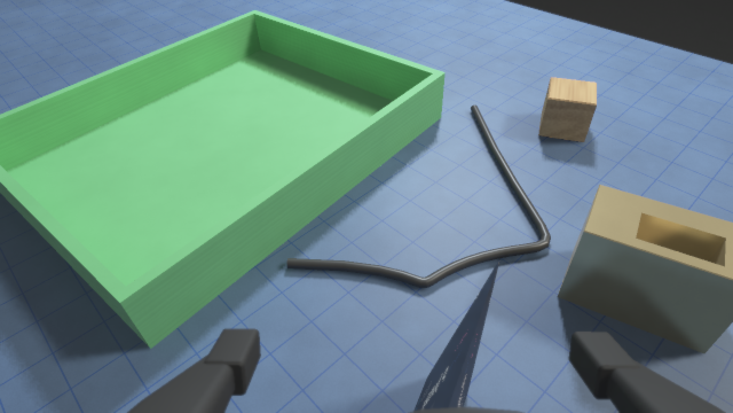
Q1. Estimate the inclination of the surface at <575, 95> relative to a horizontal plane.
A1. Around 1°.

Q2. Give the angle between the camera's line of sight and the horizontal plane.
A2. Around 43°.

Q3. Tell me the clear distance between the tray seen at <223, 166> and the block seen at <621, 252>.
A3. Around 15.2 cm.

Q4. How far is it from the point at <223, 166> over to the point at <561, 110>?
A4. Around 27.0 cm.

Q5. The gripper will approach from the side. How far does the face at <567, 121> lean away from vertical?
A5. Around 0°.

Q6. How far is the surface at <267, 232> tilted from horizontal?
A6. Around 90°.

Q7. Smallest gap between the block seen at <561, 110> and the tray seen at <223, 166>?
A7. Around 8.3 cm.

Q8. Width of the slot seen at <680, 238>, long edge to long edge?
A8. Around 2.1 cm.

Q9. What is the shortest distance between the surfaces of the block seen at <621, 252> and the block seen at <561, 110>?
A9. Around 12.3 cm.

